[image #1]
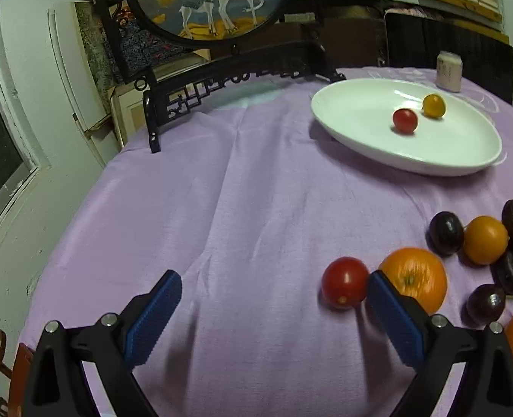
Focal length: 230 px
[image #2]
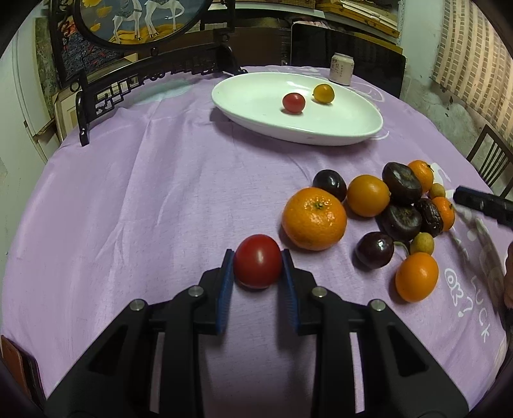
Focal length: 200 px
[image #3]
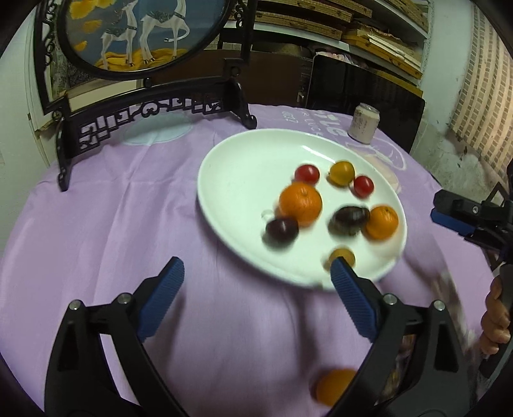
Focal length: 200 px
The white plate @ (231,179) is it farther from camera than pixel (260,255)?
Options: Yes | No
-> Yes
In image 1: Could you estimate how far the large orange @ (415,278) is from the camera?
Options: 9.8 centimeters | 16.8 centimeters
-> 9.8 centimeters
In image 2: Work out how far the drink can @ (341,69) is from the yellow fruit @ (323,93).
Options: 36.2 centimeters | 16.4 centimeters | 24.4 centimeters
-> 24.4 centimeters
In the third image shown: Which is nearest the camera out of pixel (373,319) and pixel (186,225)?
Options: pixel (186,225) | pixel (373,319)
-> pixel (373,319)
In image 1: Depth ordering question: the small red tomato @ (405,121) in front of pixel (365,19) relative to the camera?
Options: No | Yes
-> Yes
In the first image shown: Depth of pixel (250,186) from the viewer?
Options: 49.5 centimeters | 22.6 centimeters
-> 22.6 centimeters
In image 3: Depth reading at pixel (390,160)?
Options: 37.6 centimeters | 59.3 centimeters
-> 37.6 centimeters
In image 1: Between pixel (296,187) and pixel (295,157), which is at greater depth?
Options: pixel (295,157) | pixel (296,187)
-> pixel (295,157)
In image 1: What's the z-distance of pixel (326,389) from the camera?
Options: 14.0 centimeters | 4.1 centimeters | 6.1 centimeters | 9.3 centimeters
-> 9.3 centimeters
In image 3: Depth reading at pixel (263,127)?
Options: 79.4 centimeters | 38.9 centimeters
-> 38.9 centimeters
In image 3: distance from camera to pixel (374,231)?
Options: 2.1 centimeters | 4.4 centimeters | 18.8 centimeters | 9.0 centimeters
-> 18.8 centimeters
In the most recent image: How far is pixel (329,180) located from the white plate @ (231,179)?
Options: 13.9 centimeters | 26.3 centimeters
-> 13.9 centimeters
